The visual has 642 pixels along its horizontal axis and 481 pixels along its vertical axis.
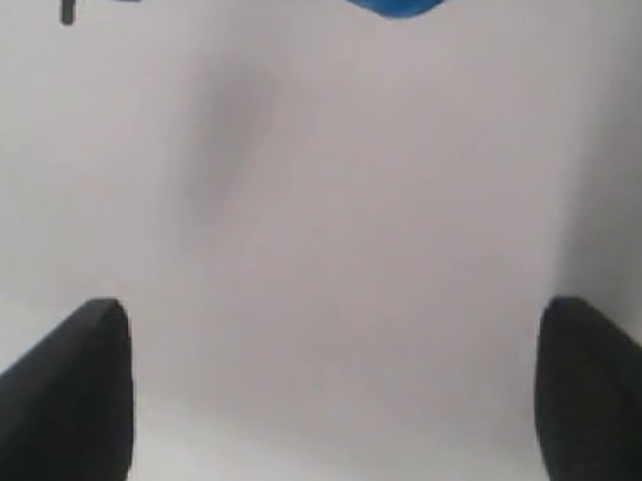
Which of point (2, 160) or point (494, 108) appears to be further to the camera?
point (2, 160)

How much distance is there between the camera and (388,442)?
140mm

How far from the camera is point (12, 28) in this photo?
0.493 ft

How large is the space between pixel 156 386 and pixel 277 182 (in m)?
0.040

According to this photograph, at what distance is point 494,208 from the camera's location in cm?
13.3

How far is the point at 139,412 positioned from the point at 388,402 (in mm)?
43

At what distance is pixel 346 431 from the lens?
0.141 metres

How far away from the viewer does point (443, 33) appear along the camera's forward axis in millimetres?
132

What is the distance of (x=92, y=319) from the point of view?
0.363 feet

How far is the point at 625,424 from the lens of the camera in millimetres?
92

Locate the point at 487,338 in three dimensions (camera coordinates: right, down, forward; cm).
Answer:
(2.6, 1.5, 13.5)

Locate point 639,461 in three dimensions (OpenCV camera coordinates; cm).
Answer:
(3.2, 2.2, 8.9)

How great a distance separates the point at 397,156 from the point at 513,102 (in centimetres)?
2.0

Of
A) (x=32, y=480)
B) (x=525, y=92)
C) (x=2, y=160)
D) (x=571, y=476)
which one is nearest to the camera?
(x=32, y=480)

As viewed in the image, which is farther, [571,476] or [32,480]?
[571,476]

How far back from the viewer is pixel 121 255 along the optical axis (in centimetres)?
14.8

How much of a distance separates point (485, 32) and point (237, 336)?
0.064m

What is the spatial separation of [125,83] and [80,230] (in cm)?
2.7

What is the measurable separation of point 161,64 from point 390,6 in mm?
41

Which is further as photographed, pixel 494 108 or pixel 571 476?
pixel 494 108

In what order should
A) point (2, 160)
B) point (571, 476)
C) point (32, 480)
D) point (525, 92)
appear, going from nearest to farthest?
point (32, 480) → point (571, 476) → point (525, 92) → point (2, 160)

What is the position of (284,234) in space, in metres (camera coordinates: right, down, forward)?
(-0.006, -0.001, 0.141)

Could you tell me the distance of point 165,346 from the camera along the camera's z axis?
0.484 feet
